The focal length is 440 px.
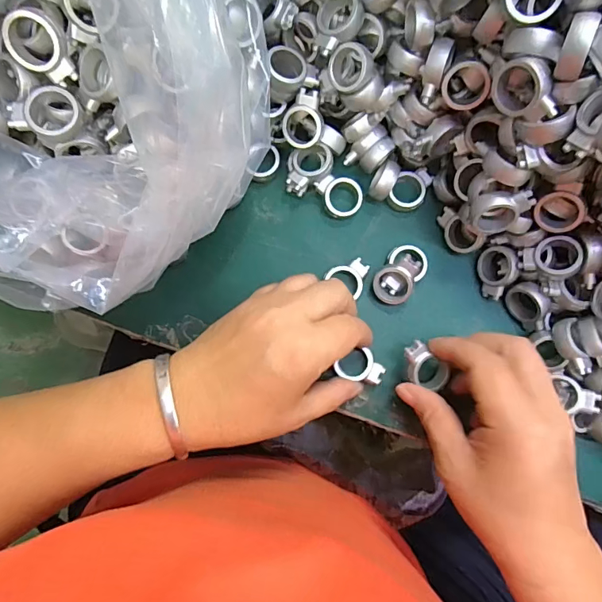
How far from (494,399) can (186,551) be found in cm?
16.2

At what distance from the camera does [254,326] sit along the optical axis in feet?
0.76

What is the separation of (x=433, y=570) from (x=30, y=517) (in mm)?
339

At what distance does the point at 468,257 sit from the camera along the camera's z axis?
304 mm

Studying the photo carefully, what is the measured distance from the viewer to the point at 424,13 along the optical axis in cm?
23.5

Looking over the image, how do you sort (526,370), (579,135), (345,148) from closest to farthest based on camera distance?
(579,135) < (526,370) < (345,148)

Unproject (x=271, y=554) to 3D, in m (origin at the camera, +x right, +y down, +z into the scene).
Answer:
(-0.014, 0.119, 0.208)

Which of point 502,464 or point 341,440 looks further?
point 341,440

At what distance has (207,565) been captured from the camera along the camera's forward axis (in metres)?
0.19

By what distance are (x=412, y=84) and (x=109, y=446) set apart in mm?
262

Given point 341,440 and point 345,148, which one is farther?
point 341,440

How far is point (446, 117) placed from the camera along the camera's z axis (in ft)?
0.89

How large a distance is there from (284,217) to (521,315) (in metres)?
0.17

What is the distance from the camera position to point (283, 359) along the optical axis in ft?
0.73

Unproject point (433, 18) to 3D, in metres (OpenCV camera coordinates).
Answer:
(0.070, -0.150, 0.236)

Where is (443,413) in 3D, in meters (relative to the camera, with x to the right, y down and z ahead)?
(0.082, 0.064, 0.254)

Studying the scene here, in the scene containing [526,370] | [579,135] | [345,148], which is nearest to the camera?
[579,135]

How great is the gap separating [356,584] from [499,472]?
88 millimetres

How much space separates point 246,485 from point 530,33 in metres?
0.29

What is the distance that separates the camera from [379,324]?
30.1cm

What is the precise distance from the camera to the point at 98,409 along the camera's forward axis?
217 mm

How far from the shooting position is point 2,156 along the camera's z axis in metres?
0.25

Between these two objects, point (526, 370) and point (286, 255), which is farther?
point (286, 255)
